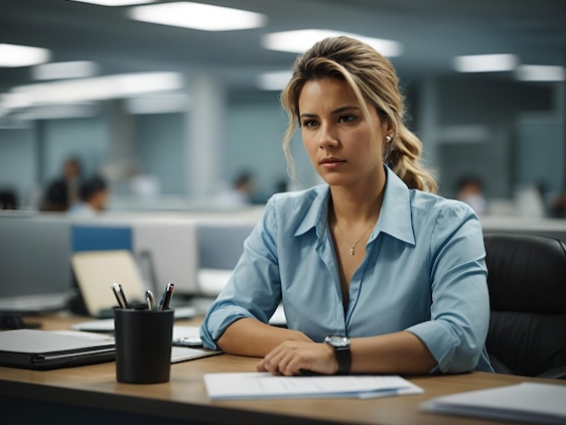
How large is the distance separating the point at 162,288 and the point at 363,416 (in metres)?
1.82

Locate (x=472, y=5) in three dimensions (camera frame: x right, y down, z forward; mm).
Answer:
(1910, -2090, 8064)

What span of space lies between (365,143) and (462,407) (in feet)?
2.31

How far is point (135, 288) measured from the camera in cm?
264

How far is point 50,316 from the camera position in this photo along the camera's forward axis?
2.51m

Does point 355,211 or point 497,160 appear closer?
point 355,211

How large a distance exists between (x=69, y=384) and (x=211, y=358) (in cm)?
35

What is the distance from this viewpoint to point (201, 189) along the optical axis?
40.6ft

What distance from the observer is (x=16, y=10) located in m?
7.80

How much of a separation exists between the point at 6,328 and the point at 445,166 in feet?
42.3

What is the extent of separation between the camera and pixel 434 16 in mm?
8639

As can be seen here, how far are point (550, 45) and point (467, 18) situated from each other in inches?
88.8

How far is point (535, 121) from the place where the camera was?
13.5 m

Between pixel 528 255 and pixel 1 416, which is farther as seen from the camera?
pixel 528 255

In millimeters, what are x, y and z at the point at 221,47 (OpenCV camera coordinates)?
(-817, -2211, 10646)

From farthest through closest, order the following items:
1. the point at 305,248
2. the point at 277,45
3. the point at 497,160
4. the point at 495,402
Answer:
the point at 497,160
the point at 277,45
the point at 305,248
the point at 495,402

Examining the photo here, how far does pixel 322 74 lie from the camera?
1.67 m

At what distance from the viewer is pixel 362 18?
8725mm

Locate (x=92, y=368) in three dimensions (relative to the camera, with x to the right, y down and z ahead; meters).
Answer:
(-0.35, 0.29, 1.46)

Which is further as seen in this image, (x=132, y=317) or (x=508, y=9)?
(x=508, y=9)

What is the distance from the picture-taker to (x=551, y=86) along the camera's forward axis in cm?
1364

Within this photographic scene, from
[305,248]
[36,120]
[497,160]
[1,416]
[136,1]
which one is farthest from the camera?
[36,120]

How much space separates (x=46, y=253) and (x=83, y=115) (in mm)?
14201
